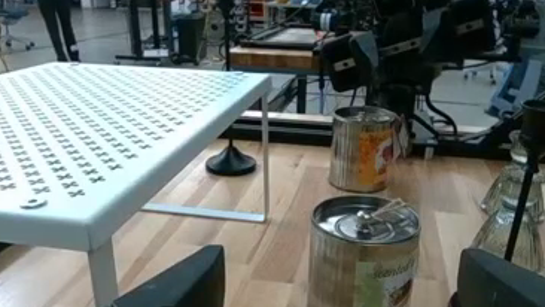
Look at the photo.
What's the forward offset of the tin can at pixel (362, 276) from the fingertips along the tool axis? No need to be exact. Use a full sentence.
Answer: The approach-axis offset between the TCP and the tin can at pixel (362, 276) is 17 centimetres.
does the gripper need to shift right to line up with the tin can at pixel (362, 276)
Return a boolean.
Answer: True
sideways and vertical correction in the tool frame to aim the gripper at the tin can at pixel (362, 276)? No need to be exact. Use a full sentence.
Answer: Aligning the claw with the tin can at pixel (362, 276) in gripper coordinates takes 3 centimetres to the right and 10 centimetres down.
